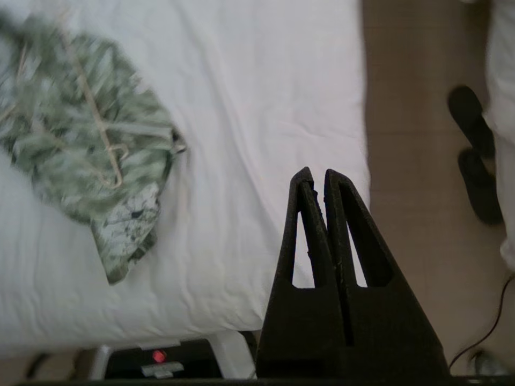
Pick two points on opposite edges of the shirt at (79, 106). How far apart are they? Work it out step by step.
True size ≈ 24.8 cm
Edges: (11, 161), (131, 65)
Size in pixels = √((131 − 11)² + (161 − 65)²) = 154 px
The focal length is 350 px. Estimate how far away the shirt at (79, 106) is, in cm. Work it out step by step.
Distance from the camera = focal length × true size ÷ size in pixels = 350 × 24.8 ÷ 154 = 56.4 cm
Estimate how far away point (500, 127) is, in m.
0.836
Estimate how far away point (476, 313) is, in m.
1.191
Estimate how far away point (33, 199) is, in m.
0.584
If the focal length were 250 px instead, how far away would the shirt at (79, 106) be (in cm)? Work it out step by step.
Distance from the camera = focal length × true size ÷ size in pixels = 250 × 24.8 ÷ 154 = 40.3 cm
